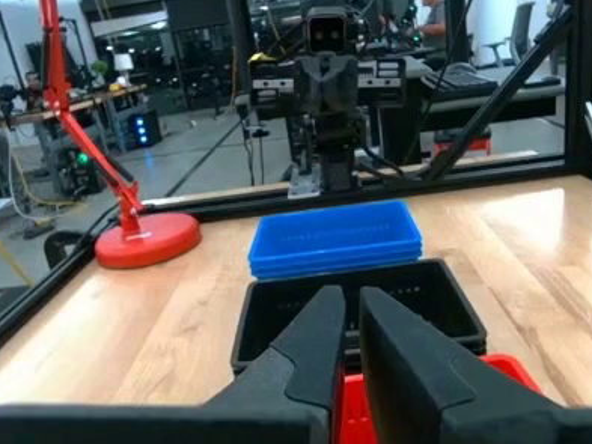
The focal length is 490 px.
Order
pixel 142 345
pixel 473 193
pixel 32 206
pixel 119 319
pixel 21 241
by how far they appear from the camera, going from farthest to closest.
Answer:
pixel 32 206 > pixel 21 241 > pixel 473 193 > pixel 119 319 > pixel 142 345

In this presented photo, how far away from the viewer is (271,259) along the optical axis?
0.42 meters

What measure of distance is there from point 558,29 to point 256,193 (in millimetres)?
505

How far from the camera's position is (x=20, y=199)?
431.5 centimetres

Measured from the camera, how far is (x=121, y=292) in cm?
57.7

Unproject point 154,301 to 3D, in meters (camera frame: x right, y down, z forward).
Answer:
(-0.157, 0.089, 0.542)

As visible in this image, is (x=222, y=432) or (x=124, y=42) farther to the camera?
(x=124, y=42)

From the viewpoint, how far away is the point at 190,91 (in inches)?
185.67

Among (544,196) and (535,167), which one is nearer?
(544,196)

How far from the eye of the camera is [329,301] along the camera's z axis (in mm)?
95

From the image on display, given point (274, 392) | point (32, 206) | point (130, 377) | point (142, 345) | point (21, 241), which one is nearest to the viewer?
point (274, 392)

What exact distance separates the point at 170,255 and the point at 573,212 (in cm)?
51.3

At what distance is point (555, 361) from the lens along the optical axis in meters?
0.35

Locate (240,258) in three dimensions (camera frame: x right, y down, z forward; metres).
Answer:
(-0.070, 0.046, 0.621)

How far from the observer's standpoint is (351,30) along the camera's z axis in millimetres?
576

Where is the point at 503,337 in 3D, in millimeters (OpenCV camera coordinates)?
(165, 92, 383)

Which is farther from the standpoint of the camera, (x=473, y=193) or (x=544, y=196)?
(x=473, y=193)

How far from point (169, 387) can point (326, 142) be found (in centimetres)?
45.1

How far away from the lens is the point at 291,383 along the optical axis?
0.06m

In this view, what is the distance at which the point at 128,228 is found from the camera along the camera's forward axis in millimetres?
688

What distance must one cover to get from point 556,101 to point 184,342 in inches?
36.74

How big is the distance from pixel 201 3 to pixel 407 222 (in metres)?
4.60

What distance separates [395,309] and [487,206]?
61.1cm
